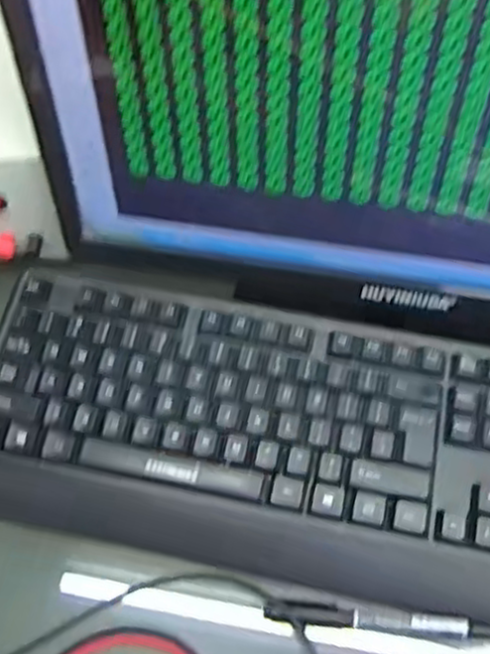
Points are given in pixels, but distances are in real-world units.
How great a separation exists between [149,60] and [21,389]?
0.742 ft

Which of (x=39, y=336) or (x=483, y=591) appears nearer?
(x=483, y=591)

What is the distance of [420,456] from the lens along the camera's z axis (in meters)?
0.442

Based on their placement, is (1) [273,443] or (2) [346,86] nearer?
(2) [346,86]

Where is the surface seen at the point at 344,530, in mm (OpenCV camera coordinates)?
(58, 117, 433)

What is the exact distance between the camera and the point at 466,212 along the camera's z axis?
392 millimetres

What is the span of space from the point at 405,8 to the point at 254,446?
0.260m

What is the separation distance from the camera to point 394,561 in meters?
0.430

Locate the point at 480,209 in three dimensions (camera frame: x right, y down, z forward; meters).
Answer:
(0.127, -0.063, 0.388)

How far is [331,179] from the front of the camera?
39.1 cm

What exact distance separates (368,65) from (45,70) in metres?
0.166

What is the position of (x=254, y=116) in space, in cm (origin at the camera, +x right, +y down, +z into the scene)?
(0.5, -10.8, 36.9)

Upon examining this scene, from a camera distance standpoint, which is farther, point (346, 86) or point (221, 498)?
point (221, 498)

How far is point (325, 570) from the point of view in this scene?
17.20 inches

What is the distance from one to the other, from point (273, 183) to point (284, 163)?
0.016 m

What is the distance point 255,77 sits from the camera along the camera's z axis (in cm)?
35.1

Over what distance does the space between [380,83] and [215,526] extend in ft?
0.882

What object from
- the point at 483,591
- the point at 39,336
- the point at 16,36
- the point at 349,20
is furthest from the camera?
the point at 39,336

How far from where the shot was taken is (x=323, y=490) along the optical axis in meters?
0.437

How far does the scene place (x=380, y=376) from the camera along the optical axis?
0.458m

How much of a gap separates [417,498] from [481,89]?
0.766ft

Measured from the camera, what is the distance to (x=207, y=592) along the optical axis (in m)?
0.443

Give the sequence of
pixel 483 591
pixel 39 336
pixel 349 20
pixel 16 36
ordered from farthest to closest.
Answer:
pixel 39 336 > pixel 483 591 > pixel 16 36 > pixel 349 20
